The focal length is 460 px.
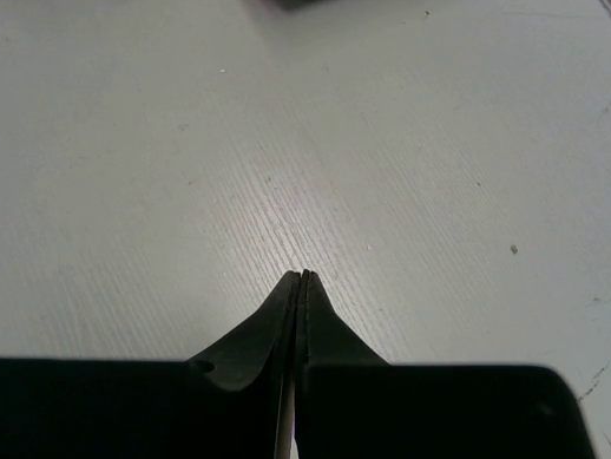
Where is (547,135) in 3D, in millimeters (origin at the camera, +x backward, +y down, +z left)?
(-369, -77, -198)

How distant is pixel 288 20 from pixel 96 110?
159mm

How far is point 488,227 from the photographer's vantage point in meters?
0.339

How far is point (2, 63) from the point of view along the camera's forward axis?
32.0cm

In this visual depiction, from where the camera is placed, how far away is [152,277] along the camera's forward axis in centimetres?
29.6

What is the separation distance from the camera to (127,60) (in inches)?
13.12

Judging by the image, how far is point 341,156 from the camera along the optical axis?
337 millimetres

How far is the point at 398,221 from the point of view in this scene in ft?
1.081

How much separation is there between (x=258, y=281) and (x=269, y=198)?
0.189ft

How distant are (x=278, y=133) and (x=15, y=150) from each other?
6.82 inches

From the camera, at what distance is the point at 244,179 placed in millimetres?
322

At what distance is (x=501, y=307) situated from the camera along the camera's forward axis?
1.060ft

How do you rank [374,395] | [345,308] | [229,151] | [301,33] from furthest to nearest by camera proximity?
[301,33] > [229,151] > [345,308] > [374,395]

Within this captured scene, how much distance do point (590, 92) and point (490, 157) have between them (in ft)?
0.404

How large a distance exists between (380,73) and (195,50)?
0.142 meters

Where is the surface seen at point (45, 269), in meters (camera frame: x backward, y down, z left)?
(-0.288, 0.025, 0.160)

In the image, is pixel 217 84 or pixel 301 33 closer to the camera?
pixel 217 84

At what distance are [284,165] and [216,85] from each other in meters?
0.078

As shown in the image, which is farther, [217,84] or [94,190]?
[217,84]

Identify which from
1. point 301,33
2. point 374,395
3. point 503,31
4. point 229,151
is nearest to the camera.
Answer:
point 374,395

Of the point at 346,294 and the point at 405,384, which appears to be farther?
the point at 346,294

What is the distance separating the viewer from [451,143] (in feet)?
1.159

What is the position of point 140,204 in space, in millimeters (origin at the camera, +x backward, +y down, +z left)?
(-307, -16, 108)
